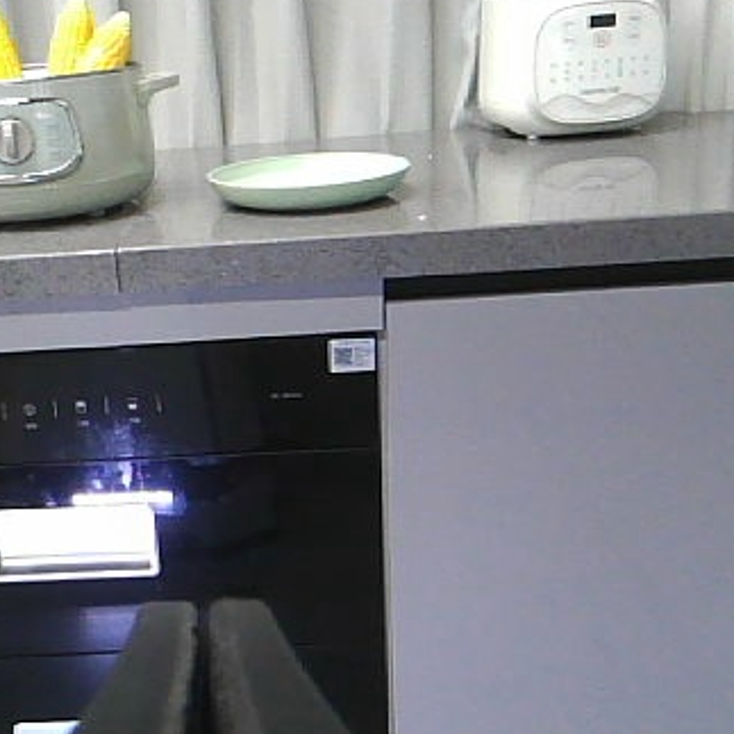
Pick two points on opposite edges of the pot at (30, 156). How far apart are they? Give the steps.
True size ≈ 12.5 cm
Opposite edges: (22, 79), (37, 219)
Apparent size = √((37 - 22)² + (219 - 79)²) = 141 px
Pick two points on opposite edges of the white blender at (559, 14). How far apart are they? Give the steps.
True size ≈ 20.4 cm
Opposite edges: (482, 14), (666, 14)
Apparent size = 666 - 482 = 184 px
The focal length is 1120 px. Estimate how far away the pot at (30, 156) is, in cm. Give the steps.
Distance from the camera = focal length × true size / apparent size = 1120 × 12.5 / 141 = 99.3 cm
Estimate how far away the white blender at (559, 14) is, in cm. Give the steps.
Distance from the camera = focal length × true size / apparent size = 1120 × 20.4 / 184 = 124.2 cm
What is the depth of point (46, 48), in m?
1.526
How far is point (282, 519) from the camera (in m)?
1.051
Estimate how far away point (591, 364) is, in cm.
97.6
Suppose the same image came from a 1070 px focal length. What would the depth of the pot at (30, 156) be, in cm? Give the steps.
Distance from the camera = focal length × true size / apparent size = 1070 × 12.5 / 141 = 94.9 cm
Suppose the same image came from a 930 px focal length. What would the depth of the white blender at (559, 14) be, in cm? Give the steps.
Distance from the camera = focal length × true size / apparent size = 930 × 20.4 / 184 = 103.1 cm
